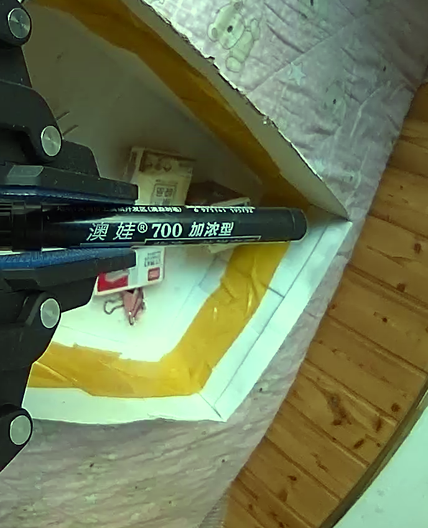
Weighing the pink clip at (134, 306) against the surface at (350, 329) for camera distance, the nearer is the pink clip at (134, 306).
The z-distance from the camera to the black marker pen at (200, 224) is 13.0 cm.
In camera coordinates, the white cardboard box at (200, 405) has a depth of 34.5 cm.
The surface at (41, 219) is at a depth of 10.2 cm.
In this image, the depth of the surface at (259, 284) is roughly 36.2 cm.
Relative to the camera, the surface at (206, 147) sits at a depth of 33.8 cm.
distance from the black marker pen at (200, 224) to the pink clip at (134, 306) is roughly 24.7 cm
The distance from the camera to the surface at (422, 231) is 52.4 cm.
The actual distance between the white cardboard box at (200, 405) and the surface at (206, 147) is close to 23.9 cm.
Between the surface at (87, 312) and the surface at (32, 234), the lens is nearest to the surface at (32, 234).
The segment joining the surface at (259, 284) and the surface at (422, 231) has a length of 32.5 cm.
